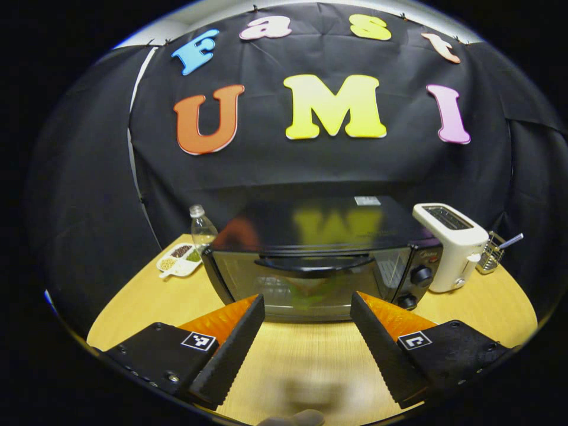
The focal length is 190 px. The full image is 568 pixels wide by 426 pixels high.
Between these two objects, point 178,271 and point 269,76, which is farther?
point 269,76

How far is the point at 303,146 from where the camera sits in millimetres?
575

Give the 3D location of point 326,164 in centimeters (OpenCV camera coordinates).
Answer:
(13.5, -18.0, 58.0)

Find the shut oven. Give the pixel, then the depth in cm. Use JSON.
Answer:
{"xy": [318, 260], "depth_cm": 19.6}

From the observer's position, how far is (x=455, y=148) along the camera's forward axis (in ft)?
1.442

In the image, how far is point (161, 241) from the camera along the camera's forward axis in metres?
0.798

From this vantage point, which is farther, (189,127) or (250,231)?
(189,127)

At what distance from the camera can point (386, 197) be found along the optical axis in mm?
346

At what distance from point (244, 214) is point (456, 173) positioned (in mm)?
749

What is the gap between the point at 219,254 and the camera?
0.749 feet

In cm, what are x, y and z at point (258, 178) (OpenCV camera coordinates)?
(-8.7, -13.3, 62.8)

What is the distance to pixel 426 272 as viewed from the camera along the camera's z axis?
0.174 metres

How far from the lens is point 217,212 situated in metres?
0.693

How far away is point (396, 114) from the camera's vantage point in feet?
1.578

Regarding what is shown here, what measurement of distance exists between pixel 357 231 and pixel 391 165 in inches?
17.78

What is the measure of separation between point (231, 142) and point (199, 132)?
152 mm

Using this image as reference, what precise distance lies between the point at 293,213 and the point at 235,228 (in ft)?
0.331

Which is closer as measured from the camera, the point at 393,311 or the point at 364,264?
the point at 393,311
